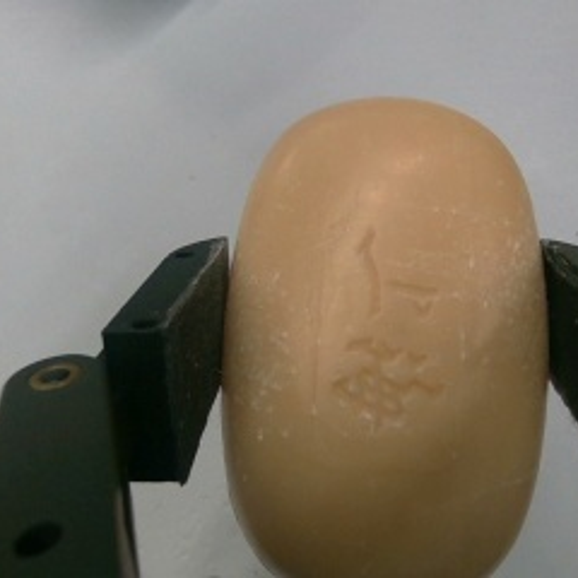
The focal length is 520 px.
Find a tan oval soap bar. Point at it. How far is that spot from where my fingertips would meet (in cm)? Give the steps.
Where the fingertips would meet: at (372, 266), depth: about 10.8 cm
Tan oval soap bar: at (386, 376), depth: about 8.2 cm
Forward = object depth - fingertip depth = 8.2 - 10.8 = -2.6 cm
Right of the fingertips: about 0.1 cm
Down from the fingertips: about 1.8 cm
Straight-line distance = sqrt(forward^2 + right^2 + down^2) = sqrt((-2.6)^2 + 0.1^2 + 1.8^2) = 3.2 cm
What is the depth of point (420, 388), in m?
0.082
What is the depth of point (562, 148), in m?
0.199
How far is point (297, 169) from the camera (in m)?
0.095
